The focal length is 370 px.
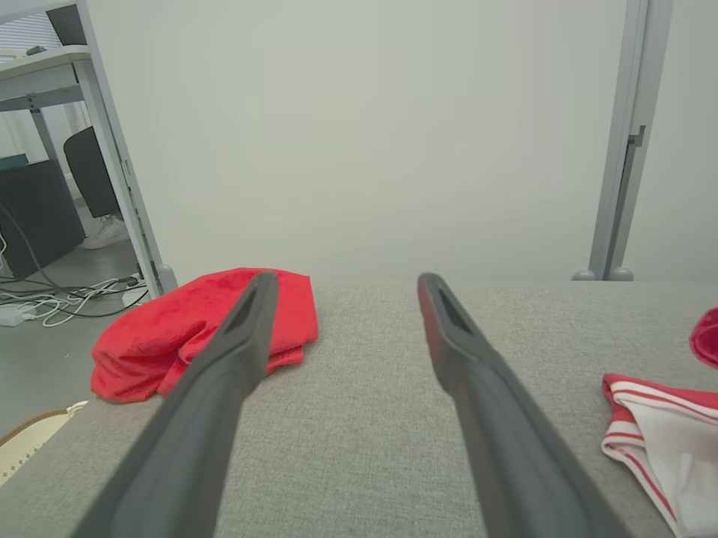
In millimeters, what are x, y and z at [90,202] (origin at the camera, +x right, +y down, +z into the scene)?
(-1340, -334, 1783)

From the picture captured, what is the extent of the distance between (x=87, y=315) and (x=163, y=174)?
76.7cm

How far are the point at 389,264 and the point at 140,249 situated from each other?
75.6cm

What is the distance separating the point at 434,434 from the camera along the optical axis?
0.821 feet

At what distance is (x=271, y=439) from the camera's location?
26.3cm

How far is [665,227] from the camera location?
0.650 meters

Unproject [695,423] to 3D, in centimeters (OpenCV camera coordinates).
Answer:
(21.6, 9.9, 22.8)

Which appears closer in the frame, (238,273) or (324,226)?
(238,273)

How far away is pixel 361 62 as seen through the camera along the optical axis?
63.5cm

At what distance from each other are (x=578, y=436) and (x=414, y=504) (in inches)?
4.51

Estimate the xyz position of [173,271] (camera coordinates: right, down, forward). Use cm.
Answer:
(-48.8, 0.7, 95.9)

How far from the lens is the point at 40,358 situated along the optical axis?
1.081 metres

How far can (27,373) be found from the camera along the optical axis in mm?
1026

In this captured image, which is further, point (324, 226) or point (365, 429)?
point (324, 226)

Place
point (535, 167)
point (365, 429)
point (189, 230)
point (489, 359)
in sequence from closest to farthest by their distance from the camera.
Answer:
1. point (489, 359)
2. point (365, 429)
3. point (535, 167)
4. point (189, 230)

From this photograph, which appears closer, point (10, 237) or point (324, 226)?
point (324, 226)

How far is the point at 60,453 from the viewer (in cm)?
28.5

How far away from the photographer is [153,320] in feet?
1.134

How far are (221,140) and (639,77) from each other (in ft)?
2.531

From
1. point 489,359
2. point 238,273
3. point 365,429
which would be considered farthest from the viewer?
point 238,273

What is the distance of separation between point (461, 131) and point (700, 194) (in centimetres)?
43.0

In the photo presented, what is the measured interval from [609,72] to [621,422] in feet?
1.896

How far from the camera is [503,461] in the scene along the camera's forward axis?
0.194 ft
